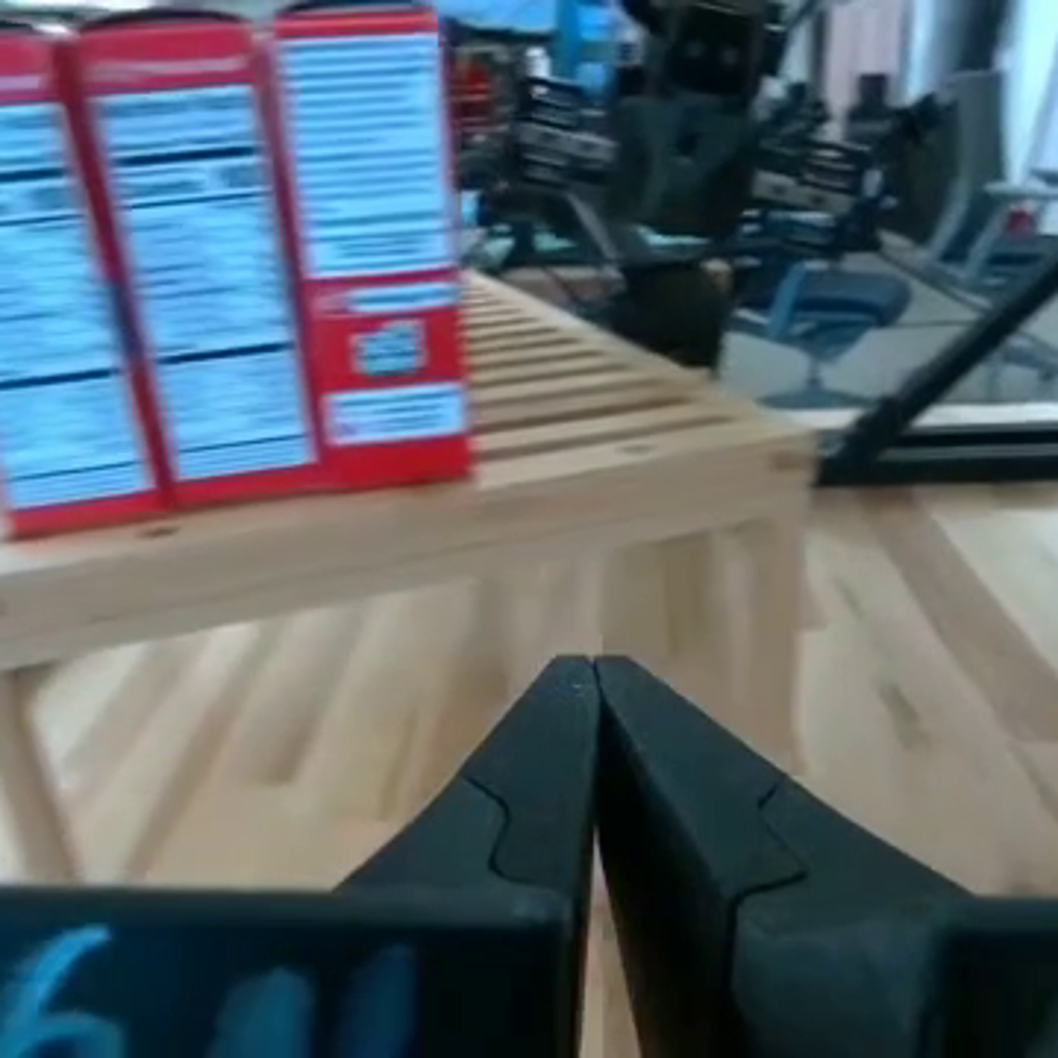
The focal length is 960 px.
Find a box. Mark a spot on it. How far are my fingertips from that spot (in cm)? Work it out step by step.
Where the fingertips would meet: pixel (603, 704), depth ≈ 11.0 cm
Box: pixel (368, 174), depth ≈ 23.6 cm
Ahead = object depth − fingertip depth = 23.6 − 11.0 = 12.6 cm
Right of the fingertips ≈ -4.7 cm
Down from the fingertips ≈ -10.9 cm
Distance = √(ahead² + right² + down²) = √(12.6² + (-4.7)² + (-10.9)²) = 17.3 cm
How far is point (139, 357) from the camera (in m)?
0.242
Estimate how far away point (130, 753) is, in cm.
44.2
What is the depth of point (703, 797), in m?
0.071
